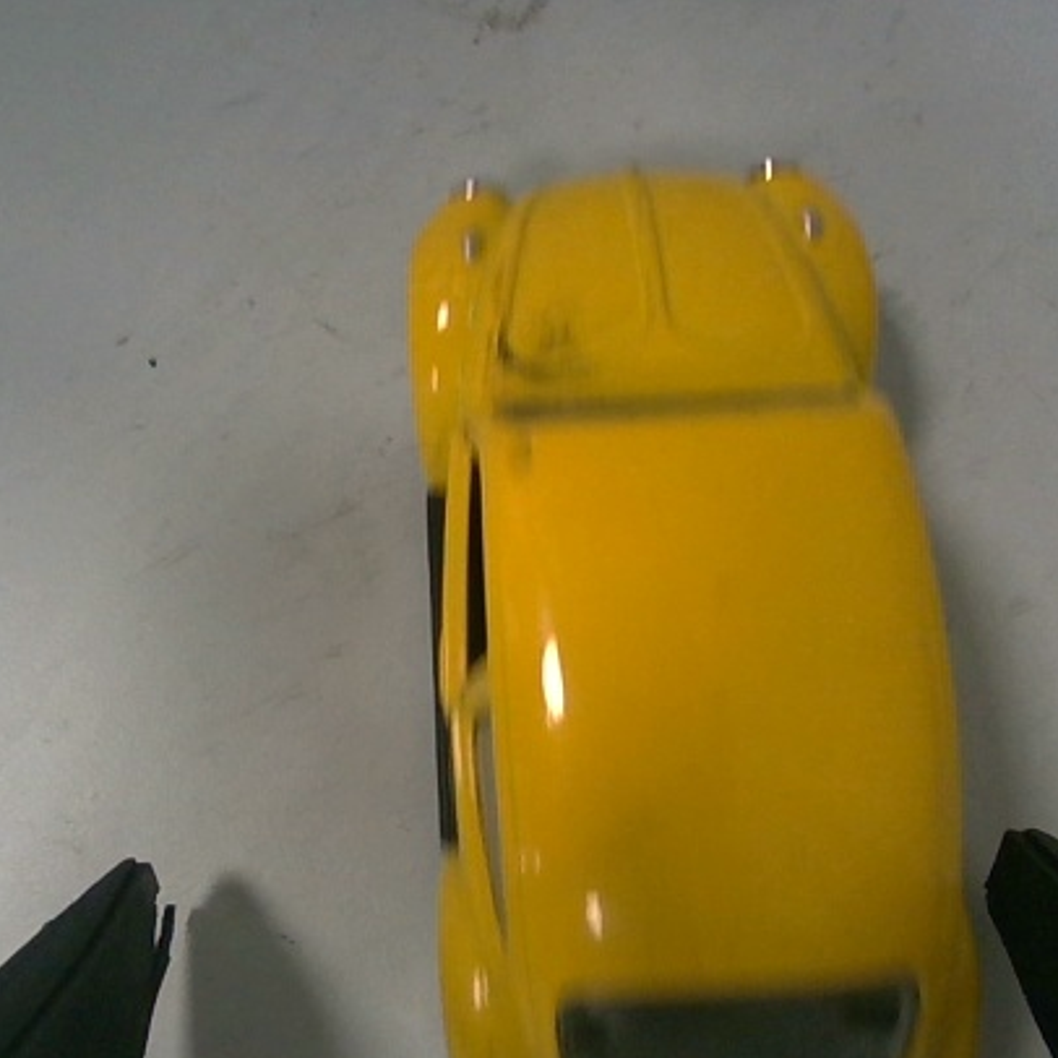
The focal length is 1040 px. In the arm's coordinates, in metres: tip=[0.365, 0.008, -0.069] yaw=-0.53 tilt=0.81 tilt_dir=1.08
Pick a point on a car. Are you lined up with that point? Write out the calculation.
Car: at (712, 986)
Going straight down, the gripper lands at: (530, 867)
Gap right in the picture ≈ 0.013 m
Gap up in the picture ≈ -0.010 m
Picture right, in the arm's axes = (cos(yaw), sin(yaw)) = (cos(-0.53), sin(-0.53)) = (0.863, -0.506)
Picture up, in the arm's axes = (-sin(yaw), cos(yaw)) = (0.506, 0.863)
Move = gap right × picture right + gap up × picture up = 0.013 × (0.863, -0.506) + (-0.010) × (0.506, 0.863) = (0.006, -0.015) m
Goal = tip + move = (0.365, 0.008) + (0.006, -0.015) = (0.371, -0.007) m
Length of the move = √(0.006² + (-0.015)²) = 0.016 m
Lined up (within 0.02 m)? 0.016 < 0.02, so yes
